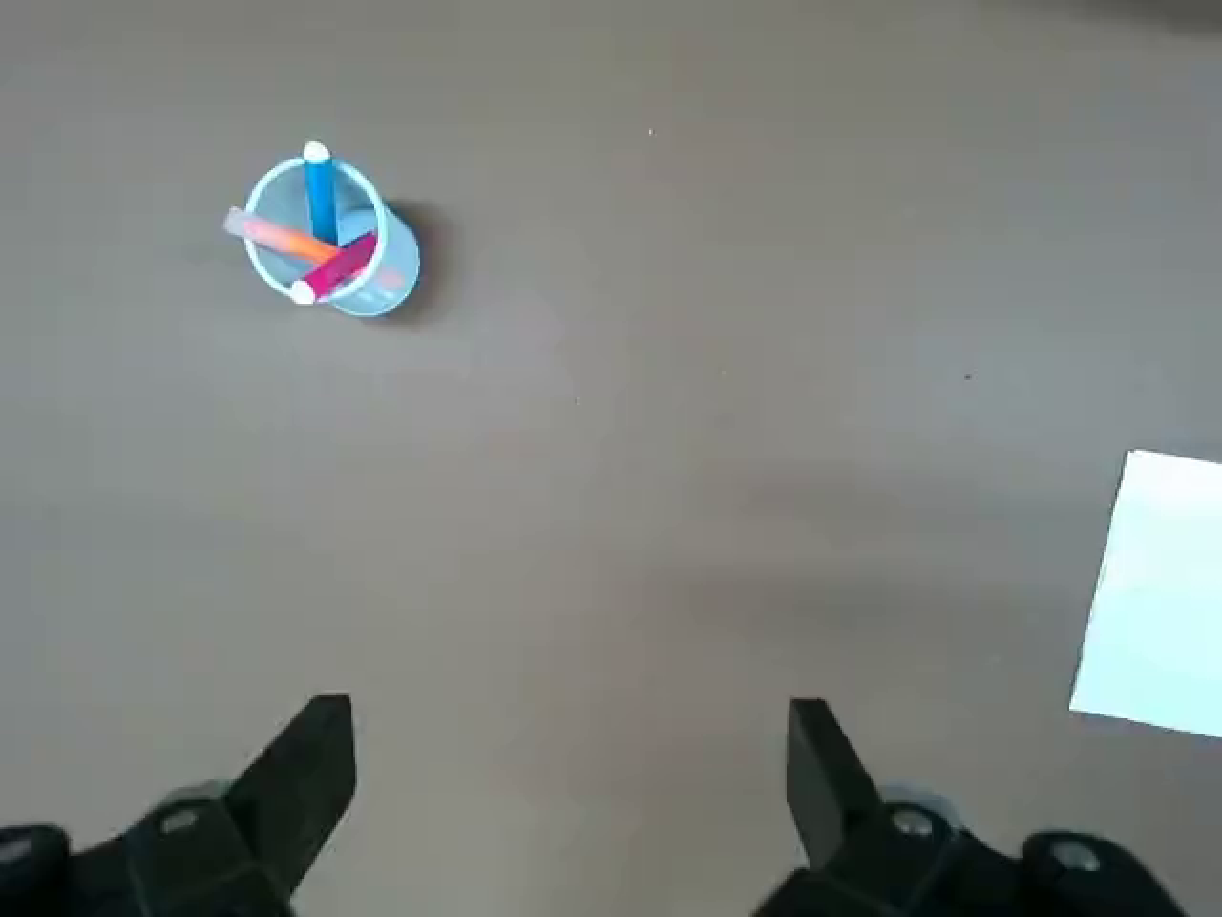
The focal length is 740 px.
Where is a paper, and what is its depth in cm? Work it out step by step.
Pixel: (1152, 650)
Edge pixels: (1145, 720), (1193, 460)
Size in the image = √((1193 - 1145)² + (720 - 460)²) = 264 px
Actual size ≈ 20.8 cm
Depth = focal length · actual size / size in the image = 740 · 20.8 / 264 = 58.3 cm
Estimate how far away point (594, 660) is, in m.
0.587
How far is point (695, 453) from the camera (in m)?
0.571
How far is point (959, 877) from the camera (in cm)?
8.9
